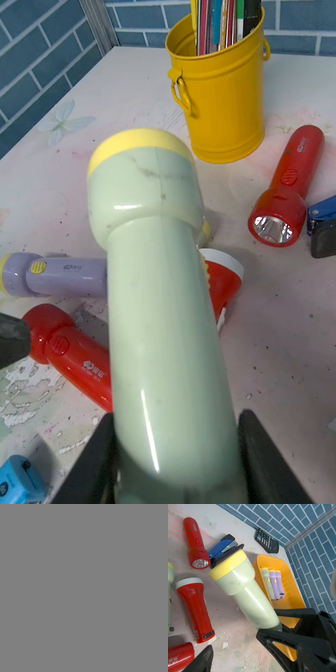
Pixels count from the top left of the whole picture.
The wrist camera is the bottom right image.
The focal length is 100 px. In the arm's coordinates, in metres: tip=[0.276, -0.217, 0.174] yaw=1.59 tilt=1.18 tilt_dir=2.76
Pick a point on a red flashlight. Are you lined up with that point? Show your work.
Red flashlight: at (195, 610)
Going straight down, the gripper lands at: (197, 650)
Offset right in the picture: about -0.031 m
Offset up in the picture: about 0.061 m
Picture right, in the arm's axes = (cos(yaw), sin(yaw)) = (cos(1.59), sin(1.59)) = (-0.019, 1.000)
Picture up, in the arm's axes = (-sin(yaw), cos(yaw)) = (-1.000, -0.019)
Move = offset right * picture right + offset up * picture up = -0.031 * (-0.019, 1.000) + 0.061 * (-1.000, -0.019) = (-0.060, -0.032) m
Goal = tip + move = (0.276, -0.217) + (-0.060, -0.032) = (0.216, -0.249) m
Distance to move = sqrt((-0.060)^2 + (-0.032)^2) = 0.068 m
Lined up (within 0.02 m)? 0.068 >= 0.02, so no
